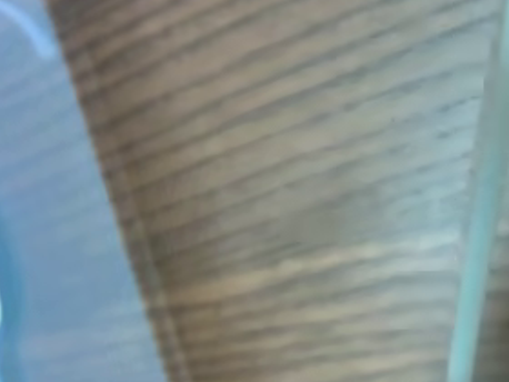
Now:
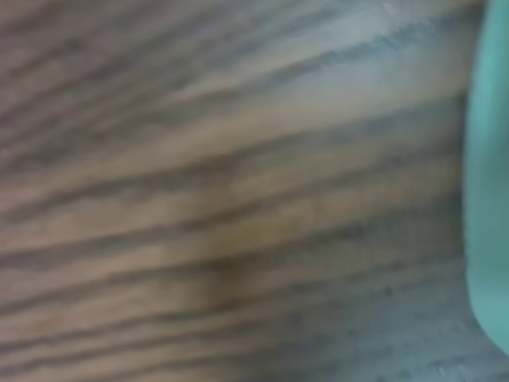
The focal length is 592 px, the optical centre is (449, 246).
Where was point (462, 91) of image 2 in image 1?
out of view
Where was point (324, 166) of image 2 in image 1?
out of view
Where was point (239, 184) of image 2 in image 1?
out of view
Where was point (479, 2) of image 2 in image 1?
out of view
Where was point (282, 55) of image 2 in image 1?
out of view
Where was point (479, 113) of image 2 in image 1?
out of view
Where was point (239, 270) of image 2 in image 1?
out of view
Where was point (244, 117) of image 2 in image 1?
out of view
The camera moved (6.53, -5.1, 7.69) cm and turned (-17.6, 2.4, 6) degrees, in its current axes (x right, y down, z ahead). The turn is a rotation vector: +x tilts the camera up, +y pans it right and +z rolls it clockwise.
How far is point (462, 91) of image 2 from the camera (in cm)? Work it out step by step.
Same point in image 1: out of view, so can't triangulate
Depth: about 9.5 cm
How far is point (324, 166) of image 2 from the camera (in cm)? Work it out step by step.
Same point in image 1: out of view, so can't triangulate
Depth: about 10.1 cm
